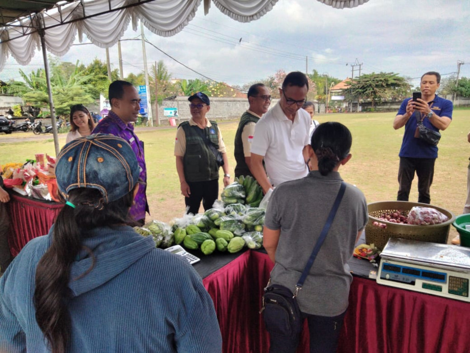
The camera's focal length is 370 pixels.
object length the black crossbody bag seen at (285,298) ... 2.3 ft
the man holding smartphone seen at (412,140) depth value ... 11.1 ft
depth of the black crossbody bag seen at (285,298) ... 5.2 ft
